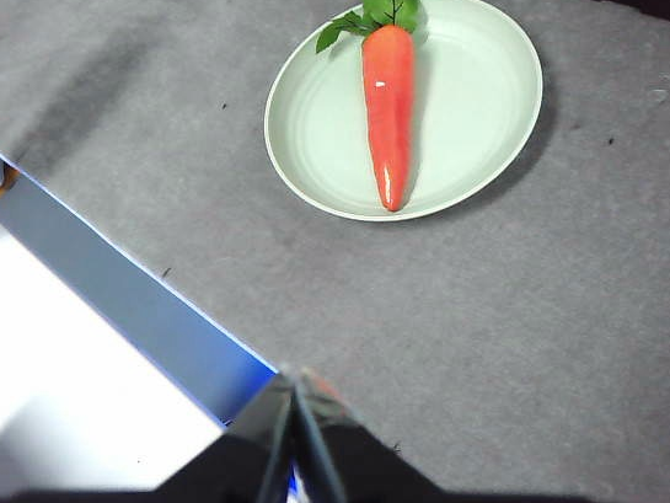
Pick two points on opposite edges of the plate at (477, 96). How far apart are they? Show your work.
True size ≈ 19.5 cm
Opposite edges: (269, 156), (539, 64)
Apparent size = √((539 − 269)² + (156 − 64)²) = 285 px
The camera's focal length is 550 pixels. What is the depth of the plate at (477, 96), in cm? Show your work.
Depth = focal length × true size ÷ apparent size = 550 × 19.5 ÷ 285 = 37.6 cm
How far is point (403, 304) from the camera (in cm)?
36.8
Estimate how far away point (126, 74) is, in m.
0.53
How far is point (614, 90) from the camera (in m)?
0.38
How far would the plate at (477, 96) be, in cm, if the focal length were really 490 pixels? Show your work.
Depth = focal length × true size ÷ apparent size = 490 × 19.5 ÷ 285 = 33.5 cm
